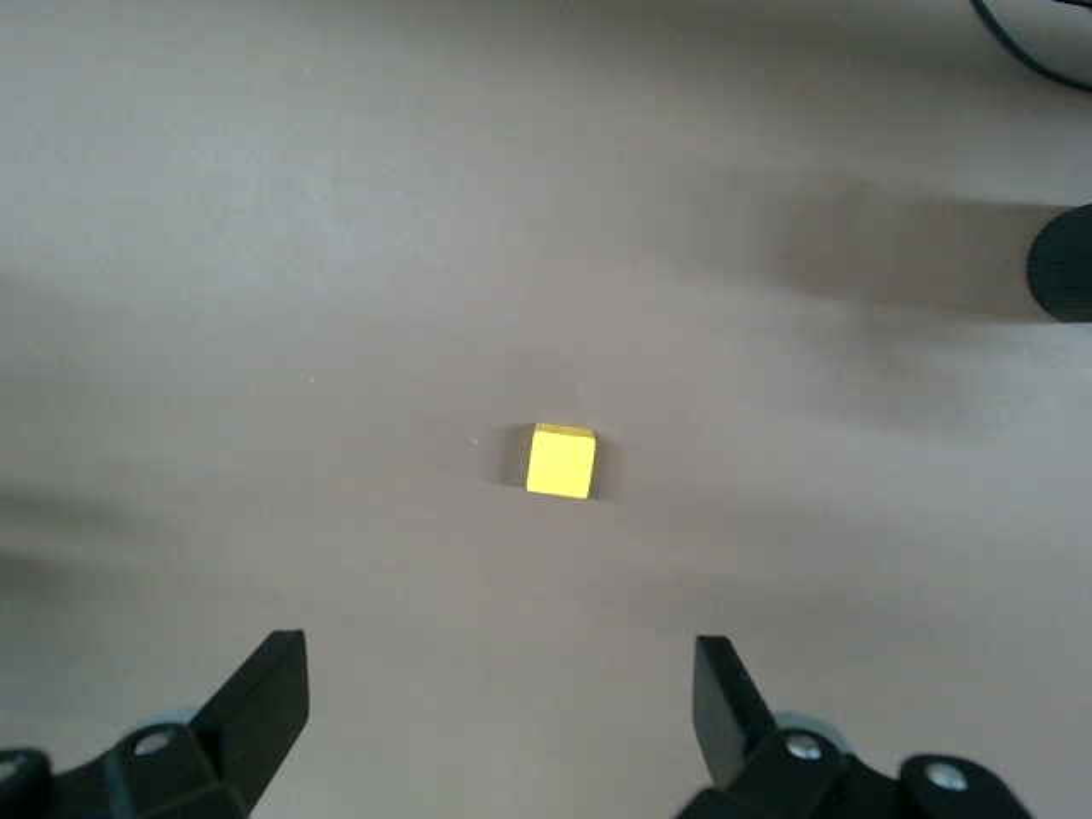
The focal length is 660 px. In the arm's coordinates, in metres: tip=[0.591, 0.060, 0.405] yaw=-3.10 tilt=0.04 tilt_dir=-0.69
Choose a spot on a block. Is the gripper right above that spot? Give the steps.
Block: at (560, 461)
Going straight down, the gripper lands at: (544, 445)
Gap right in the image ~ 0.012 m
Gap up in the image ~ -0.013 m
Image right, in the arm's axes = (cos(yaw), sin(yaw)) = (cos(-3.10), sin(-3.10)) = (-0.999, -0.042)
Image up, in the arm's axes = (-sin(yaw), cos(yaw)) = (0.042, -0.999)
Move = gap right * image right + gap up * image up = 0.012 * (-0.999, -0.042) + (-0.013) * (0.042, -0.999) = (-0.013, 0.012) m
Target = tip + move = (0.591, 0.060) + (-0.013, 0.012) = (0.578, 0.072) m
Length of the move = sqrt((-0.013)**2 + 0.012**2) = 0.018 m
Lined up (within 0.02 m)? 0.018 < 0.02, so yes
